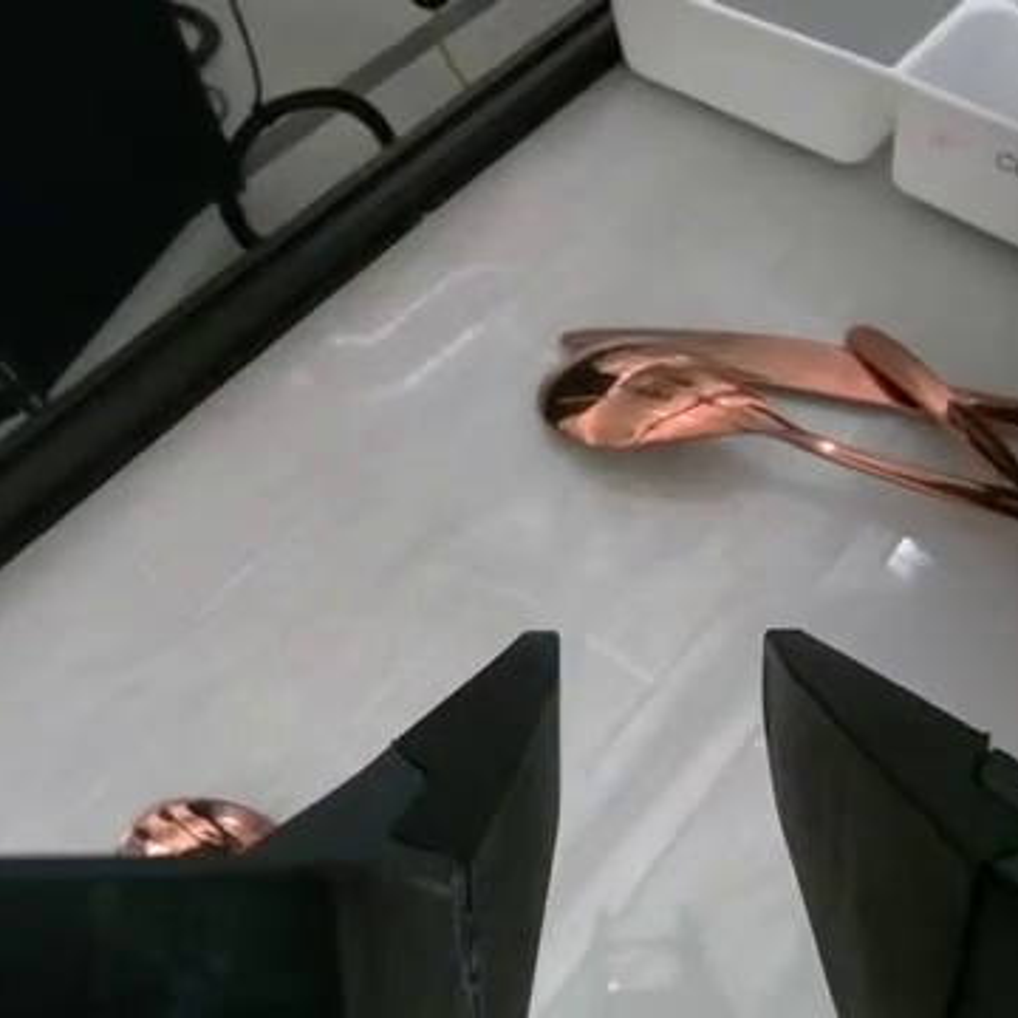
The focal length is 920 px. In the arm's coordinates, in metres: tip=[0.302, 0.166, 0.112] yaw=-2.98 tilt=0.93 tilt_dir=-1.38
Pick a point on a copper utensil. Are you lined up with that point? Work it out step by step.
Copper utensil: at (637, 397)
Going straight down, the gripper lands at: (658, 885)
Offset right in the image ~ -0.001 m
Offset up in the image ~ 0.135 m
Image right, in the arm's axes = (cos(yaw), sin(yaw)) = (cos(-2.98), sin(-2.98)) = (-0.987, -0.161)
Image up, in the arm's axes = (-sin(yaw), cos(yaw)) = (0.161, -0.987)
Move = offset right * image right + offset up * image up = -0.001 * (-0.987, -0.161) + 0.135 * (0.161, -0.987) = (0.023, -0.133) m
Goal = tip + move = (0.302, 0.166) + (0.023, -0.133) = (0.325, 0.033) m
Length of the move = sqrt(0.023**2 + (-0.133)**2) = 0.135 m
Lined up (within 0.02 m)? 0.135 >= 0.02, so no
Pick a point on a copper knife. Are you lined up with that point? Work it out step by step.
Copper knife: at (796, 366)
Going straight down, the gripper lands at: (658, 885)
Offset right in the image ~ 0.047 m
Offset up in the image ~ 0.148 m
Image right, in the arm's axes = (cos(yaw), sin(yaw)) = (cos(-2.98), sin(-2.98)) = (-0.987, -0.161)
Image up, in the arm's axes = (-sin(yaw), cos(yaw)) = (0.161, -0.987)
Move = offset right * image right + offset up * image up = 0.047 * (-0.987, -0.161) + 0.148 * (0.161, -0.987) = (-0.023, -0.154) m
Goal = tip + move = (0.302, 0.166) + (-0.023, -0.154) = (0.279, 0.012) m
Length of the move = sqrt((-0.023)**2 + (-0.154)**2) = 0.156 m
Lined up (within 0.02 m)? 0.156 >= 0.02, so no
